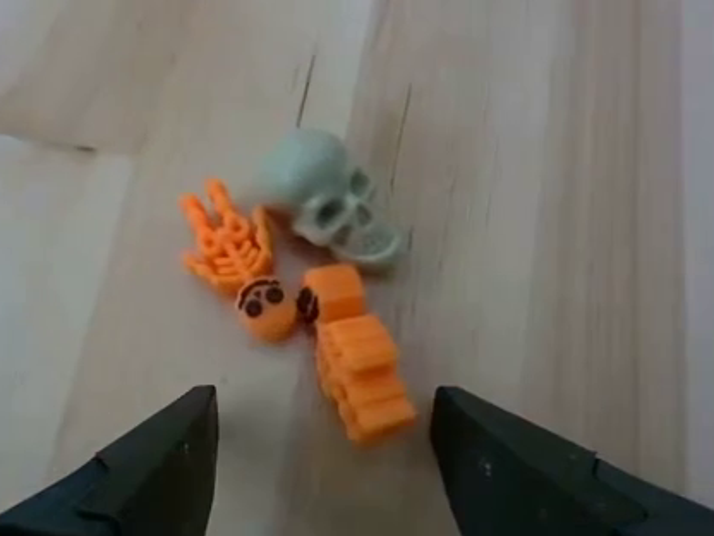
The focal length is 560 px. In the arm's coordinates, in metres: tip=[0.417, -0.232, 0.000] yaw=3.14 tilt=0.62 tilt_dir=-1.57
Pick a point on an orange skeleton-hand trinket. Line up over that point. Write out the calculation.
Orange skeleton-hand trinket: at (229, 263)
Spot straight below the gripper: (329, 411)
Offset right in the picture ≈ -0.019 m
Offset up in the picture ≈ 0.028 m
Picture right, in the arm's axes = (cos(yaw), sin(yaw)) = (cos(3.14), sin(3.14)) = (-1.000, 0.002)
Picture up, in the arm's axes = (-sin(yaw), cos(yaw)) = (-0.002, -1.000)
Move = offset right × picture right + offset up × picture up = -0.019 × (-1.000, 0.002) + 0.028 × (-0.002, -1.000) = (0.019, -0.028) m
New position = tip + move = (0.417, -0.232) + (0.019, -0.028) = (0.436, -0.260) m
Length of the move = √(0.019² + (-0.028)²) = 0.034 m
Lined up to begin with (within 0.02 m)? 0.034 ≥ 0.02, so no
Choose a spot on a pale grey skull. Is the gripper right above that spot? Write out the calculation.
Pale grey skull: at (313, 186)
Spot straight below the gripper: (329, 411)
Offset right in the picture ≈ -0.003 m
Offset up in the picture ≈ 0.041 m
Picture right, in the arm's axes = (cos(yaw), sin(yaw)) = (cos(3.14), sin(3.14)) = (-1.000, 0.002)
Picture up, in the arm's axes = (-sin(yaw), cos(yaw)) = (-0.002, -1.000)
Move = offset right × picture right + offset up × picture up = -0.003 × (-1.000, 0.002) + 0.041 × (-0.002, -1.000) = (0.003, -0.041) m
New position = tip + move = (0.417, -0.232) + (0.003, -0.041) = (0.420, -0.273) m
Length of the move = √(0.003² + (-0.041)²) = 0.041 m
Lined up (within 0.02 m)? 0.041 ≥ 0.02, so no
